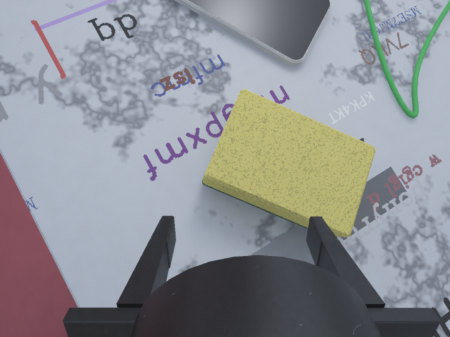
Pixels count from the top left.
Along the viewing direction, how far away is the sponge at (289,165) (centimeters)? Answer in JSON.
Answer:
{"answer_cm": 20.1}
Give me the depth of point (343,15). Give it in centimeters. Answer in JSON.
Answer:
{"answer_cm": 27.3}
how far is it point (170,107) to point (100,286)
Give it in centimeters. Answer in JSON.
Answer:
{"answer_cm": 14.0}
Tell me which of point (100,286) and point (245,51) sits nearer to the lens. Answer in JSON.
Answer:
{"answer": "point (100,286)"}
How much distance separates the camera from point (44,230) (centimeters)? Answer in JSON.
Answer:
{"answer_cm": 20.8}
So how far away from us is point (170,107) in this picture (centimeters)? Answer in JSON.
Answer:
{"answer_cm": 23.6}
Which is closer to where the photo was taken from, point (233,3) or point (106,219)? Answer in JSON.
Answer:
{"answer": "point (106,219)"}
